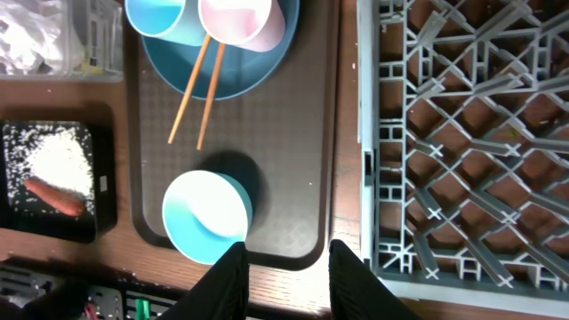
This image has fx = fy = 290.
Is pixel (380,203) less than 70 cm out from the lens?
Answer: yes
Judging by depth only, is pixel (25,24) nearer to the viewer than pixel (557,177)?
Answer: no
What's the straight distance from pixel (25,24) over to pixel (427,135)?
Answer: 53.2 cm
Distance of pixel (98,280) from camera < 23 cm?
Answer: no
